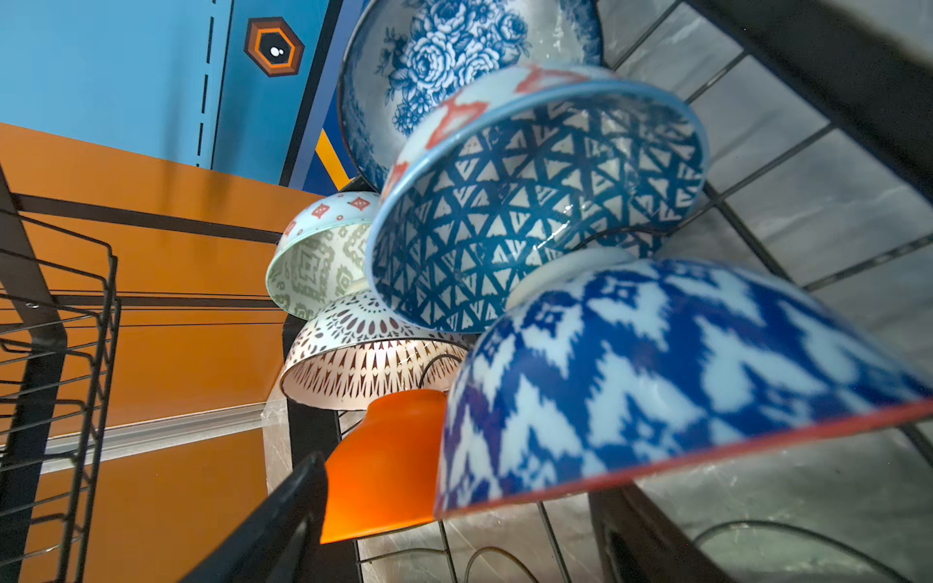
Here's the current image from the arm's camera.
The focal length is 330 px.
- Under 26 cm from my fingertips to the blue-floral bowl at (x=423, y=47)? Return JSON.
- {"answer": true}
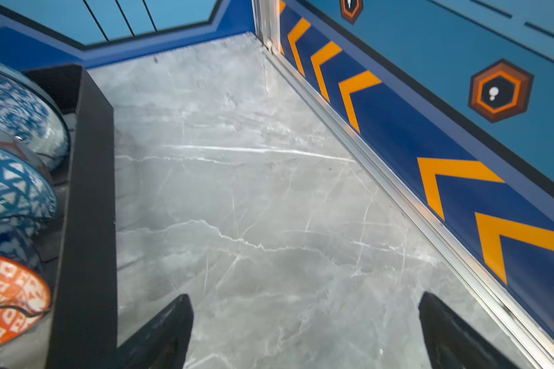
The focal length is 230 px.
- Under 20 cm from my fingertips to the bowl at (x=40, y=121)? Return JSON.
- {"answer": false}
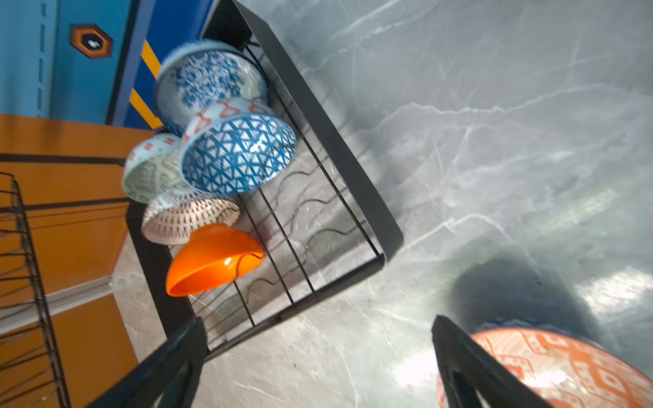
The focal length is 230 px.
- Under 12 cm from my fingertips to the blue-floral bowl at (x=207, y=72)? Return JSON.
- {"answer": false}
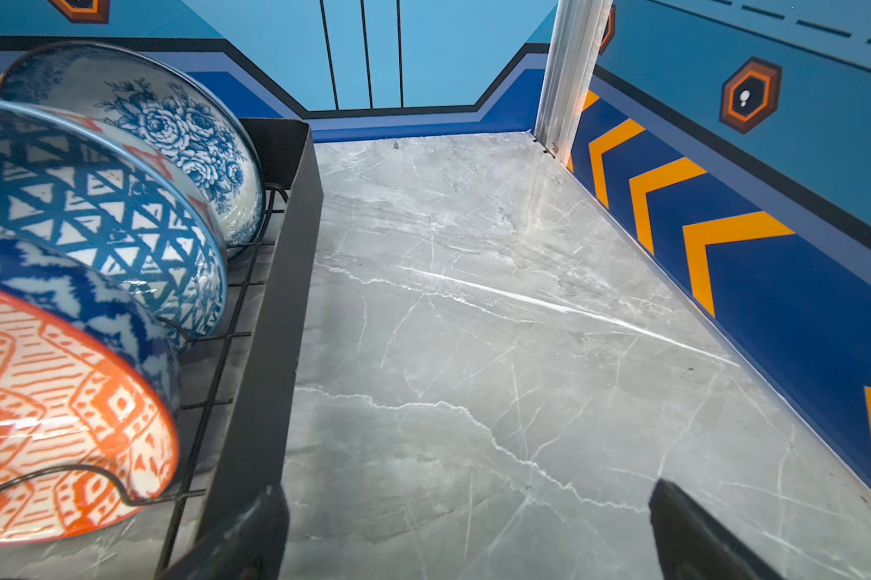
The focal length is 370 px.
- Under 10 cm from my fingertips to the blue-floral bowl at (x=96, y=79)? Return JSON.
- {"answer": false}
